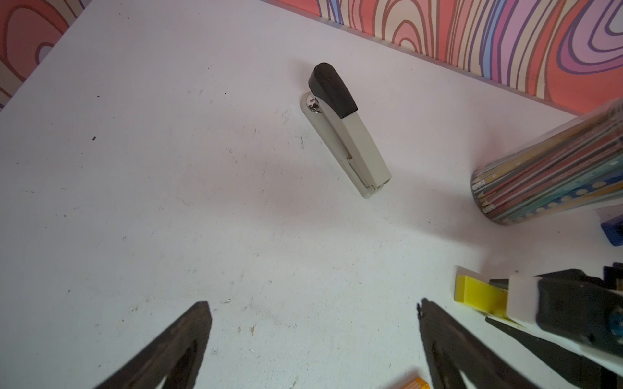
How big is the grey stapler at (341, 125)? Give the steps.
Real size ≈ 13.9 cm
Opposite edges: (310, 76), (381, 188)
Size in the image = √((381 - 310)² + (188 - 76)²) = 133 px
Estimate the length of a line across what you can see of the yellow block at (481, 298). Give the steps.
Real size ≈ 3.0 cm
Opposite edges: (477, 310), (487, 283)
Size in the image = √((487 - 477)² + (310 - 283)²) = 29 px
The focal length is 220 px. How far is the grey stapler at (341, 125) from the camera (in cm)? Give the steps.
Distance = focal length · real size / size in the image = 220 · 13.9 / 133 = 23.0 cm
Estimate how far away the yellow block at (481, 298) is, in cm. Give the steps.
Distance = focal length · real size / size in the image = 220 · 3.0 / 29 = 22.8 cm
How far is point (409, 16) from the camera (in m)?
0.344
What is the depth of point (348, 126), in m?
0.235
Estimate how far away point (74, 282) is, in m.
0.189
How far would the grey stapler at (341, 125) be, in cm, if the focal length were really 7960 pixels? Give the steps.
Distance = focal length · real size / size in the image = 7960 · 13.9 / 133 = 831.9 cm
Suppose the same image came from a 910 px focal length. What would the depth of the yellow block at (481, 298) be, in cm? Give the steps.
Distance = focal length · real size / size in the image = 910 · 3.0 / 29 = 94.1 cm
